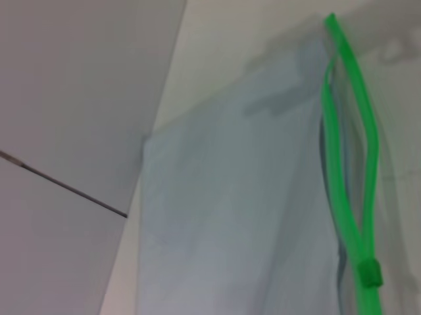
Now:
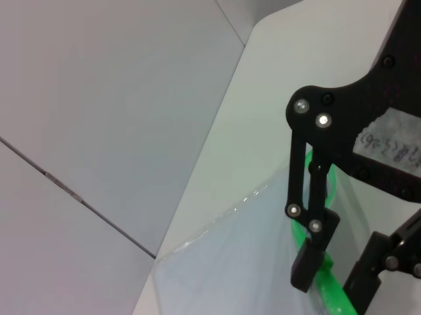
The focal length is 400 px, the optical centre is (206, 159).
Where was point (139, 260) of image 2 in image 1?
[108, 222]
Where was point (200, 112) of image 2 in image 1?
[154, 46]
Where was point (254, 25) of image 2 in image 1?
out of view
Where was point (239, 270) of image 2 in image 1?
[217, 214]
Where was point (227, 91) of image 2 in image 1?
[183, 18]
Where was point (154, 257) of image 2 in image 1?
[126, 216]
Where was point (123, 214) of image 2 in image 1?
[78, 173]
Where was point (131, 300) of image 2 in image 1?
[106, 266]
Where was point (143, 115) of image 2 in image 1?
[83, 55]
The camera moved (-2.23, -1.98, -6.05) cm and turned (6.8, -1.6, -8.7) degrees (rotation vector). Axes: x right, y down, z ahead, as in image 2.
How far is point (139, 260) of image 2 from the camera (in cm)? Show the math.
Match in image 1: (108, 222)
Lens distortion: small
Corrected for the turn = (108, 222) rotated by (-6.8, 1.6, 8.7) degrees = (105, 256)
Disparity in x = 105 − 139 = -34 px
Pixels from centre = 105 − 206 = -101 px
Depth = (focal length × move right − pixels from centre × move ahead) ÷ disparity = (400 × (-2.23) − (-101) × (-6.05)) ÷ (-34) = (-892 − 611.05) ÷ (-34) = -1503.05 ÷ (-34) = 44.2 cm
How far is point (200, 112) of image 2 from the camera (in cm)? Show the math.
Match in image 1: (154, 46)
Lens distortion: small
Corrected for the turn = (154, 46) rotated by (-6.8, 1.6, 8.7) degrees = (180, 90)
Disparity in y = 90 − 112 = -22 px
Pixels from centre = 90 − 159 = -69 px
Depth = (focal length × move down − pixels from centre × move ahead) ÷ disparity = (400 × (-1.98) − (-69) × (-6.05)) ÷ (-22) = (-792 − 417.45) ÷ (-22) = -1209.45 ÷ (-22) = 55.0 cm
